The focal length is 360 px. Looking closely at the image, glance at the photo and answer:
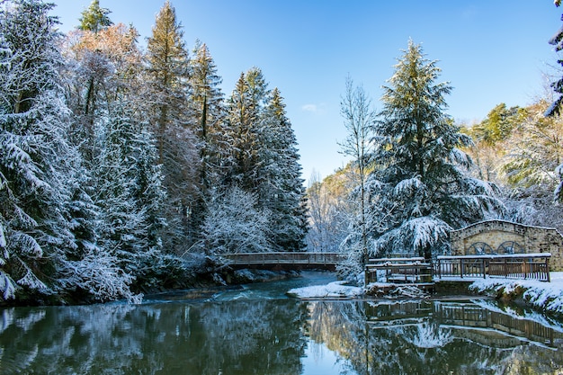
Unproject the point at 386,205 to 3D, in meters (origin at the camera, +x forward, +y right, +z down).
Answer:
(19.56, 5.64, 0.97)

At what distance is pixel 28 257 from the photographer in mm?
11930

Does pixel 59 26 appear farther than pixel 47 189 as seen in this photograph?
Yes

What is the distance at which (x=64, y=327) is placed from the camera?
28.3ft

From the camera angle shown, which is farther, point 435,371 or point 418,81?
point 418,81

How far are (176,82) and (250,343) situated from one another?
20794 millimetres

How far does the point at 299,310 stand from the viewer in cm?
1232

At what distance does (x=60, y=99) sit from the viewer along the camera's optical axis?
42.8 feet

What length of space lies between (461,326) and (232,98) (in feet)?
94.1

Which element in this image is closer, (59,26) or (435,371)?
(435,371)

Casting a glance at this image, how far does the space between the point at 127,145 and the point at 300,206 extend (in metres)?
19.9

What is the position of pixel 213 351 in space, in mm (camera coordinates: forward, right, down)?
(6680, -1248, 3009)

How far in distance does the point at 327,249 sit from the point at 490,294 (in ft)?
96.4

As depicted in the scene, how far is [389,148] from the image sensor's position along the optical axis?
68.7 ft

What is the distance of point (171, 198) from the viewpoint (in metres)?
22.7

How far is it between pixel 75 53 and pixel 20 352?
1959 centimetres

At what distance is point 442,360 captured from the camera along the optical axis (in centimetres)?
603

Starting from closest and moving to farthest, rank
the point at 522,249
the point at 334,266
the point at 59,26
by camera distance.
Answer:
1. the point at 59,26
2. the point at 522,249
3. the point at 334,266

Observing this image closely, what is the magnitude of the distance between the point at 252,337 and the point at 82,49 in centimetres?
1997

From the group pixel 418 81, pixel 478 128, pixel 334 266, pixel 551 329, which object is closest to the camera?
pixel 551 329

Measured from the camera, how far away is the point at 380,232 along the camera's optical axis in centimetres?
1953

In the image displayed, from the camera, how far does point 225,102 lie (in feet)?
109

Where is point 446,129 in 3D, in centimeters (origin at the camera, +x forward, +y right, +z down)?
(1933, 878, -311)
